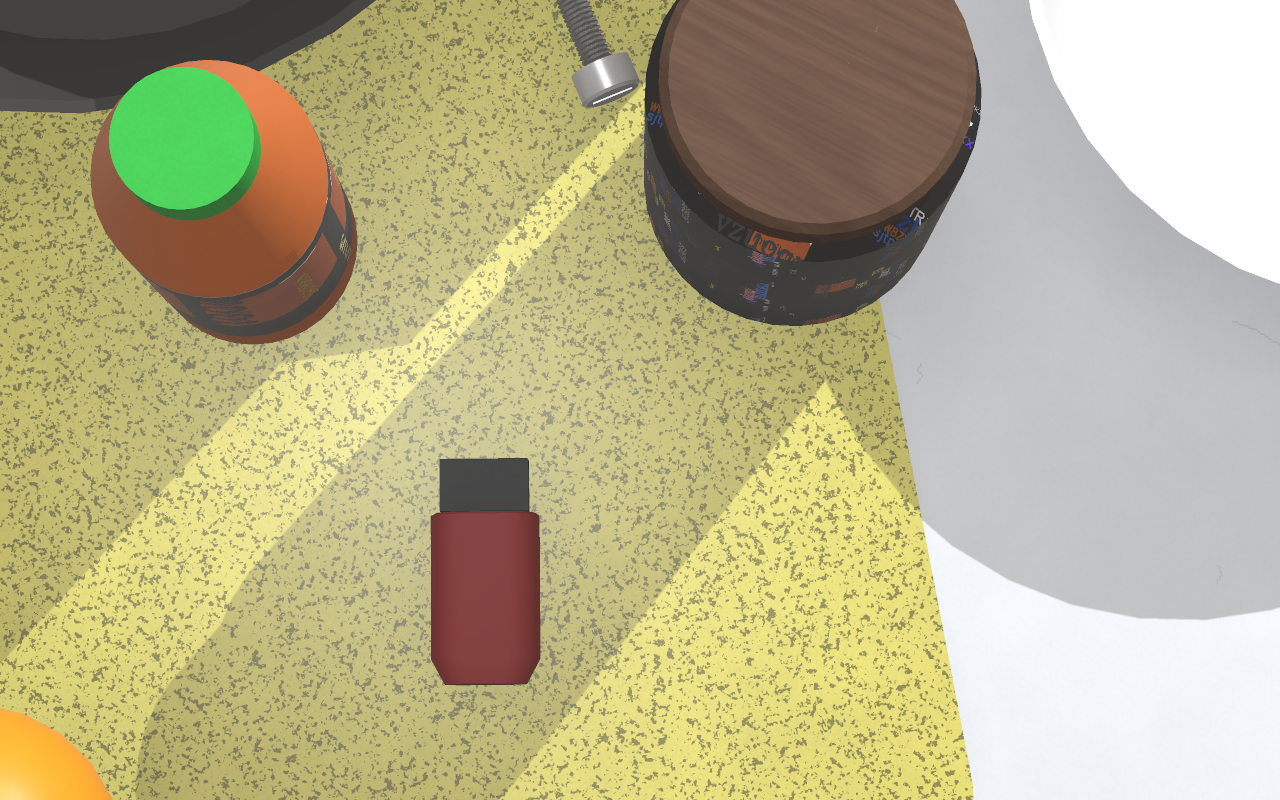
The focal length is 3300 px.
- pixel 837,258 depth (from camera): 70.5 centimeters
- the bottle at 225,201 camera range: 68.6 centimeters
- range to the jar at 805,147: 68.8 centimeters
- nearer to lens (pixel 885,247 / pixel 547,78): Pixel 885,247
- viewer distance to the plug at 485,574: 78.5 centimeters
- pixel 230,268 depth (from camera): 71.3 centimeters
